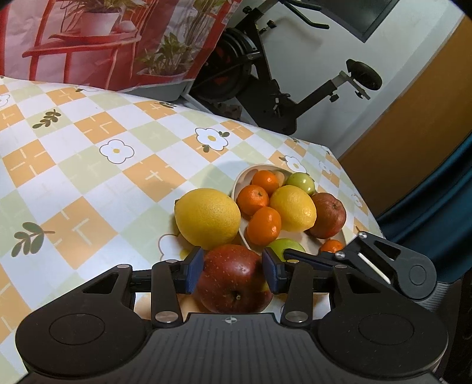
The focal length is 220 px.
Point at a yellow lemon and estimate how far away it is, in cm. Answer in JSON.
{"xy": [294, 204], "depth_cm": 24.7}
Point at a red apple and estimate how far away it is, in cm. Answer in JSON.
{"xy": [330, 221], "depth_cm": 27.6}
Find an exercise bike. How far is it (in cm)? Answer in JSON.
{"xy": [225, 78], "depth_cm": 115.7}
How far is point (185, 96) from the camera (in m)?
1.216
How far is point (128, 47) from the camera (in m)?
0.607
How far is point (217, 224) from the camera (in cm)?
18.4
